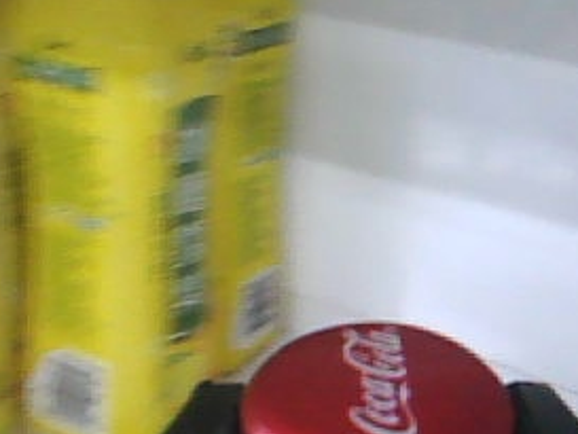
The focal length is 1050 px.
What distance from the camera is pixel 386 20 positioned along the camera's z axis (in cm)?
41.9

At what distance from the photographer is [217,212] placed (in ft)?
1.276

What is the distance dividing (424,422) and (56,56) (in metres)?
0.266

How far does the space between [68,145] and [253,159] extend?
86mm

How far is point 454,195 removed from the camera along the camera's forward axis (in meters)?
0.428

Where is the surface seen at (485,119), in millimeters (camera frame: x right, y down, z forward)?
(78, -39, 410)

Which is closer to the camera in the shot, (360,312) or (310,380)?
(310,380)

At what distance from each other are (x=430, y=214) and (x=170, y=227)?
12.5 centimetres

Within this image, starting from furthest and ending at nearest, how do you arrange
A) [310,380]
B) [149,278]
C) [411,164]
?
[411,164]
[149,278]
[310,380]

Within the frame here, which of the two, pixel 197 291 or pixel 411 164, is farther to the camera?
pixel 411 164

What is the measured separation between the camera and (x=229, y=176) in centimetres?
39.3

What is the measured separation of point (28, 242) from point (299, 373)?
275 millimetres

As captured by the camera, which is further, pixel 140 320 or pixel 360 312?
pixel 360 312

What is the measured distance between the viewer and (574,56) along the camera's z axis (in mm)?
384

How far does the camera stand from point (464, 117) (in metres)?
0.415

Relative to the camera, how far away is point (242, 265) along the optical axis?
41.7 cm

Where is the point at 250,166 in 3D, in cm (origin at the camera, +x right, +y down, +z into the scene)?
(-1.4, -2.0, 40.9)

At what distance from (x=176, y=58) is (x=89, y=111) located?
3.3cm

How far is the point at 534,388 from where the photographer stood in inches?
4.16

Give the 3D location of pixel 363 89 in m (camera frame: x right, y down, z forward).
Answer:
(0.031, -0.053, 0.433)

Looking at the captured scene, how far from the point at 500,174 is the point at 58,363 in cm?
18.2

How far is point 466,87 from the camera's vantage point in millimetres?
410

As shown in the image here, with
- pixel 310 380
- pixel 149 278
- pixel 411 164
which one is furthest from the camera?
pixel 411 164
